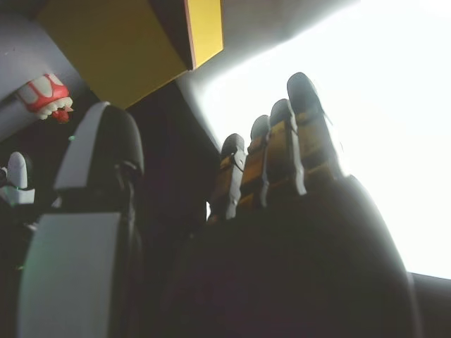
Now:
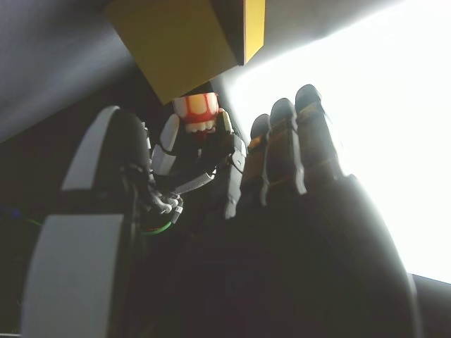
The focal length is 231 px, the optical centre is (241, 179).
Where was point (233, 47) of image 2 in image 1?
[179, 51]
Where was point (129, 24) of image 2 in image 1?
[65, 32]
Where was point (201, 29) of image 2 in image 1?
[144, 33]
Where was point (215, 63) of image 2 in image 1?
[163, 68]
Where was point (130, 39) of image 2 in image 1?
[67, 47]
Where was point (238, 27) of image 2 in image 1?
[182, 28]
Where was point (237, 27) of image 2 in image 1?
[180, 28]
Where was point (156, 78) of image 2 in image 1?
[100, 88]
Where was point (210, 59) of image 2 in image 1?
[157, 65]
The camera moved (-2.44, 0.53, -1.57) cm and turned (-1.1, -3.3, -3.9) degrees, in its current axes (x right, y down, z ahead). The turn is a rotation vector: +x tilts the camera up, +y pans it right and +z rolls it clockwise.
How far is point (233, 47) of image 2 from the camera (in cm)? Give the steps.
In image 1: (179, 51)
Lens distortion: small
Without the rotation = (179, 51) rotated by (1.1, 3.3, 3.9) degrees = (201, 43)
Disparity in x = 201 - 233 = -32 px
Pixels from centre = 201 - 241 = -40 px
Depth = (focal length * move right - pixels from centre * move ahead) / disparity = (231 * (-2.44) - (-40) * (-1.57)) / (-32) = (-563.64 - 62.8) / (-32) = -626.44 / (-32) = 19.6 cm
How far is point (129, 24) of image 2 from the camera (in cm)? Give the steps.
In image 1: (65, 32)
Lens distortion: small
Without the rotation = (65, 32) rotated by (1.1, 3.3, 3.9) degrees = (93, 21)
Disparity in x = 93 - 129 = -36 px
Pixels from centre = 93 - 241 = -148 px
Depth = (focal length * move right - pixels from centre * move ahead) / disparity = (231 * (-2.44) - (-148) * (-1.57)) / (-36) = (-563.64 - 232.36) / (-36) = -796 / (-36) = 22.1 cm
